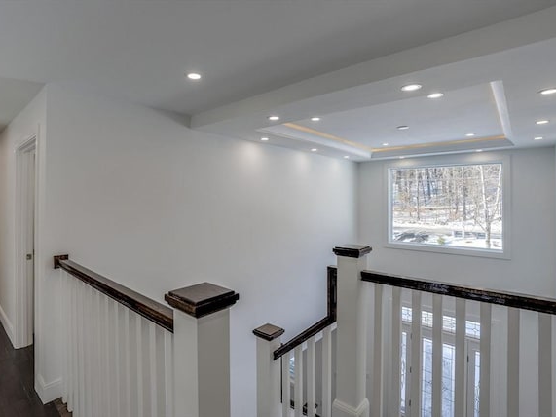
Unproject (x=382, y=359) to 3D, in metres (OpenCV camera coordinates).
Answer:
(0.62, 0.89, 1.80)

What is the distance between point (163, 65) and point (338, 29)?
1.23 meters

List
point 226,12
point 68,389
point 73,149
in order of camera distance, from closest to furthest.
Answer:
point 226,12 → point 68,389 → point 73,149

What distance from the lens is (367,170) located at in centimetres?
664

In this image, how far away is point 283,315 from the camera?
4.77 metres

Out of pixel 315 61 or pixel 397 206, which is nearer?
pixel 315 61

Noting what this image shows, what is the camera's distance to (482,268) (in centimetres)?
535

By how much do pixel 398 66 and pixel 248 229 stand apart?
9.18 ft

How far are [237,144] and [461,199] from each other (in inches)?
172

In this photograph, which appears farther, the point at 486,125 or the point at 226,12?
the point at 486,125

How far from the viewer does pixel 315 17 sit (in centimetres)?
159

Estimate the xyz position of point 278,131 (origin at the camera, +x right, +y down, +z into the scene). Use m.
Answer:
(0.00, -1.01, 3.94)

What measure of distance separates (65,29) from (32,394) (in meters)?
2.66

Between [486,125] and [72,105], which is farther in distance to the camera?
[486,125]

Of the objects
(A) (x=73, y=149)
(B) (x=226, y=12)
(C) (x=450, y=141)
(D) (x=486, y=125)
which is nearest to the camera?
(B) (x=226, y=12)

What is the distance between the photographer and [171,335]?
1.05 meters

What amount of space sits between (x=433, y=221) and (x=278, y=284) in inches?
136

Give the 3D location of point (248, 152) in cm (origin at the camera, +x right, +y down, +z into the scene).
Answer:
(-41, -78, 417)

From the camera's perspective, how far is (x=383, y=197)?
643cm

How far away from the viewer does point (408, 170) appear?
625 centimetres

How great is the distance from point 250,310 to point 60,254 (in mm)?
2546

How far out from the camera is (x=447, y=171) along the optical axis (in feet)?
19.1

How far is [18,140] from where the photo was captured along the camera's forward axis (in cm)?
299
